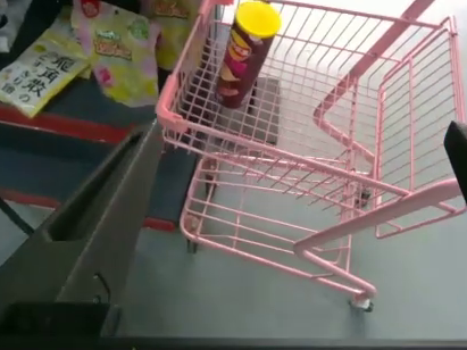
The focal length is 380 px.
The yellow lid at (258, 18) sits 0.54 m from the camera.
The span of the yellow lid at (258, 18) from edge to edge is 0.06 m.
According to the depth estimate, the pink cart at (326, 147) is 1.41 m from the camera.
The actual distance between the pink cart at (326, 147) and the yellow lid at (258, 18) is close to 0.91 m.
